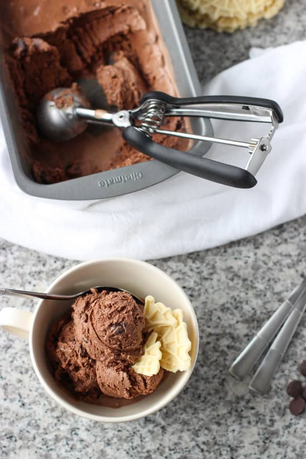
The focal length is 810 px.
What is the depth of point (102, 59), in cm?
78.2
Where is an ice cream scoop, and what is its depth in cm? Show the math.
Pixel: (149, 121)
Opposite edges: (38, 110), (270, 142)
Span in pixels = √((270 − 38)² + (142 − 110)²) = 234 px
Actual span ≈ 20.0 cm
Depth = focal length × actual span ÷ span in pixels = 810 × 20.0 ÷ 234 = 69.2 cm
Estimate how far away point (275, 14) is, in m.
0.795
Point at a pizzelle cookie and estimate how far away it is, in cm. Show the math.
Pixel: (168, 335)
Opposite edges: (150, 295), (183, 370)
Span in pixels = √((183 − 150)² + (370 − 295)²) = 82 px
Actual span ≈ 6.4 cm
Depth = focal length × actual span ÷ span in pixels = 810 × 6.4 ÷ 82 = 63.2 cm
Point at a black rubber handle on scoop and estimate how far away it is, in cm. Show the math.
Pixel: (216, 100)
Opposite edges: (143, 96), (279, 106)
Span in pixels = √((279 − 143)² + (106 − 96)²) = 136 px
Actual span ≈ 11.4 cm
Depth = focal length × actual span ÷ span in pixels = 810 × 11.4 ÷ 136 = 67.9 cm
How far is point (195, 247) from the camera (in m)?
0.743
